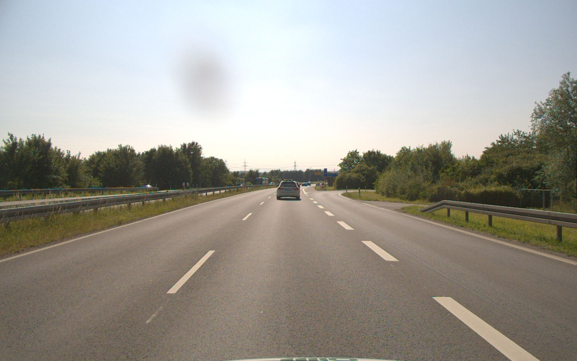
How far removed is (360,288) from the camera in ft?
22.9

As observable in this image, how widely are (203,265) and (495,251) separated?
6.41 meters

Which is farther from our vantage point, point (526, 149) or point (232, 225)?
point (526, 149)

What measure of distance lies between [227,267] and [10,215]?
6210 millimetres

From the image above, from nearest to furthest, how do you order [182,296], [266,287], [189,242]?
1. [182,296]
2. [266,287]
3. [189,242]

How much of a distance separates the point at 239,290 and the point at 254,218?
12.5m

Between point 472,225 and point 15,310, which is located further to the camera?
point 472,225

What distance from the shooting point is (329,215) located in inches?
853

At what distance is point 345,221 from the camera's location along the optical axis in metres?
18.2

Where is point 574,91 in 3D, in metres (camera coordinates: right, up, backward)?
(19.69, 5.75, -33.93)

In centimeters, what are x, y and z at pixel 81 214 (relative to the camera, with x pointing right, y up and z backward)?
(-673, -112, -1546)

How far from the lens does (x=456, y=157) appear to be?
5861cm

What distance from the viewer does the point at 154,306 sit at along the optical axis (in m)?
5.85

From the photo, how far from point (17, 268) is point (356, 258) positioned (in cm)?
613

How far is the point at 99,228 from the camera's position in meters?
15.2

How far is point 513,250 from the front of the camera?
432 inches

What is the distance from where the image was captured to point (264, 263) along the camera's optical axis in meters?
8.99

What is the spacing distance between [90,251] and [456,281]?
7284mm

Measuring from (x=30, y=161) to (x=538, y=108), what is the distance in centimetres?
4410

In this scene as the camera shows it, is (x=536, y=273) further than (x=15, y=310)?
Yes

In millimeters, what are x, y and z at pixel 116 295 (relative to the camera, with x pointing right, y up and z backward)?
(-2331, -1483, -6381)

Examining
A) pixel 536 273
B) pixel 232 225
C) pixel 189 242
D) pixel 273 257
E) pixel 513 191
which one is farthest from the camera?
pixel 513 191

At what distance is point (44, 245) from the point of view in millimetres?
11377
